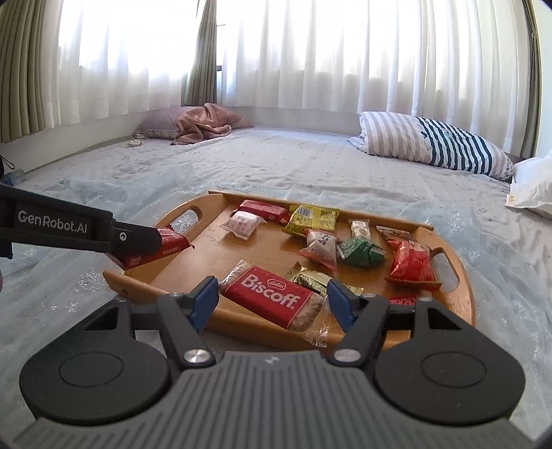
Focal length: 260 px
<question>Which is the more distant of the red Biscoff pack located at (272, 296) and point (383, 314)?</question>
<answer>red Biscoff pack located at (272, 296)</answer>
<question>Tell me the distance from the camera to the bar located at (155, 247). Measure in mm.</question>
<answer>163</answer>
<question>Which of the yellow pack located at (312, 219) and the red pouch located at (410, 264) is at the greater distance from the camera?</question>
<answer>yellow pack</answer>
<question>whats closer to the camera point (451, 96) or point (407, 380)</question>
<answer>point (407, 380)</answer>
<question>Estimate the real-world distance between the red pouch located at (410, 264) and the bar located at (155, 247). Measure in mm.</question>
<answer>239</answer>
